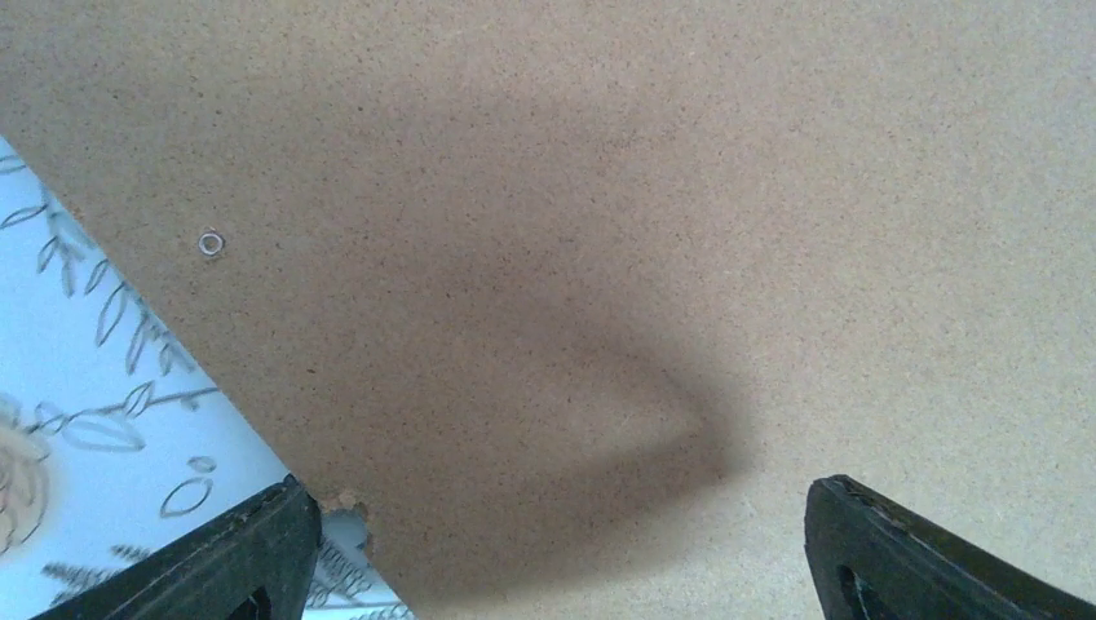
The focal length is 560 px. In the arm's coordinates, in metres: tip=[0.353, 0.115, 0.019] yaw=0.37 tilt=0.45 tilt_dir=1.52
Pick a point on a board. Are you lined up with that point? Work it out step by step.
Board: pixel (582, 194)
Spot straight below the gripper: (547, 483)
Gap right in the picture ≈ 0.008 m
Gap up in the picture ≈ 0.056 m
Picture right, in the arm's axes = (cos(yaw), sin(yaw)) = (cos(0.37), sin(0.37)) = (0.932, 0.362)
Picture up, in the arm's axes = (-sin(yaw), cos(yaw)) = (-0.362, 0.932)
Move = gap right × picture right + gap up × picture up = 0.008 × (0.932, 0.362) + 0.056 × (-0.362, 0.932) = (-0.013, 0.055) m
New position = tip + move = (0.353, 0.115) + (-0.013, 0.055) = (0.340, 0.170) m
Distance to move = √((-0.013)² + 0.055²) = 0.057 m
Lined up (within 0.02 m)? 0.057 ≥ 0.02, so no
